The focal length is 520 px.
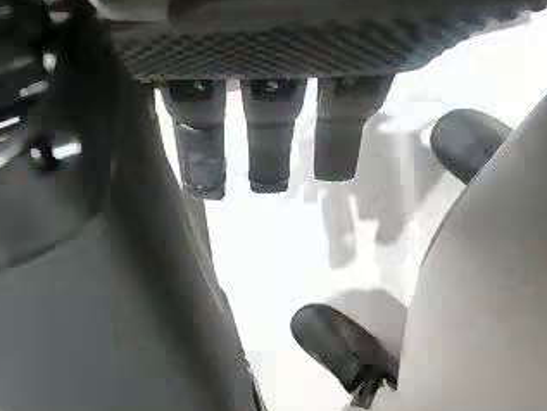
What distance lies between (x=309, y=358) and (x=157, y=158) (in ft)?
2.04

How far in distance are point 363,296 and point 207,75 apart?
59.7 centimetres

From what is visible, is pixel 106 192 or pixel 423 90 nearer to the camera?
pixel 106 192

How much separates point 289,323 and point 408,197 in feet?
0.68

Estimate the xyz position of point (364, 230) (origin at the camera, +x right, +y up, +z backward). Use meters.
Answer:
(0.108, -0.032, -0.641)

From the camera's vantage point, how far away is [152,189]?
0.06 metres

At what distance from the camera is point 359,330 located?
63.2cm

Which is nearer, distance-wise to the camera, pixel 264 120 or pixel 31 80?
pixel 31 80

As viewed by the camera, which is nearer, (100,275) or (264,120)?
(100,275)

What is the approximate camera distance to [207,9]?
56 millimetres

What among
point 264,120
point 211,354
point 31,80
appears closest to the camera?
point 31,80

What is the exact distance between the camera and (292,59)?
0.08 meters

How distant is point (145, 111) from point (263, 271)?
587mm

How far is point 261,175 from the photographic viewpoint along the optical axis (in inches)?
7.23

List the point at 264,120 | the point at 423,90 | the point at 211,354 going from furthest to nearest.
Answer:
the point at 423,90, the point at 264,120, the point at 211,354

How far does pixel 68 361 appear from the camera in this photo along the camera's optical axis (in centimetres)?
6.3

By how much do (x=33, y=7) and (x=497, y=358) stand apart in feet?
0.30

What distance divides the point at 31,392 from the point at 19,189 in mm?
31

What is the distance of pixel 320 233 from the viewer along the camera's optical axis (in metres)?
0.64

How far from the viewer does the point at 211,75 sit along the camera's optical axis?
8.4cm

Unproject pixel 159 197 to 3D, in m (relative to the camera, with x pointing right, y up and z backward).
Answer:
(-0.014, 0.001, -0.062)

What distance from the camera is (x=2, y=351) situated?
0.193ft

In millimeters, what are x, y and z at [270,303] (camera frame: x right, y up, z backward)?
(-4, -123, -650)
